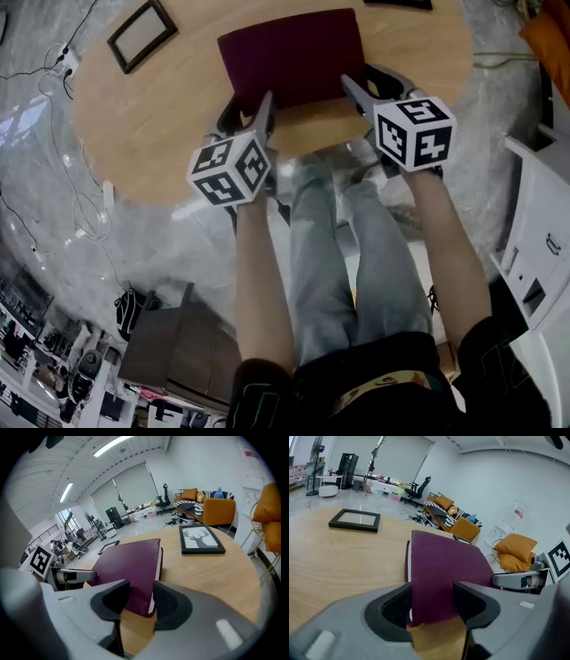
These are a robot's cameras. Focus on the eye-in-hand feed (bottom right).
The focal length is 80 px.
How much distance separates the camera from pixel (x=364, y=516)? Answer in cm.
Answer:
Depth: 26.1 cm.
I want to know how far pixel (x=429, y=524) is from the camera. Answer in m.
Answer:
Pixel (x=429, y=524) sits about 1.786 m away.
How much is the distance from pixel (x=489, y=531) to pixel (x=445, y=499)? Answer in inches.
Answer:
72.9 in
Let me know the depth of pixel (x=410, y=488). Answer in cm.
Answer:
It's 268.6 cm away.
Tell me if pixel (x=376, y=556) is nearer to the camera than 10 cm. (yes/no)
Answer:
No
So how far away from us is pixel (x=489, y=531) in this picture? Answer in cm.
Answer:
Close to 123.1 cm.
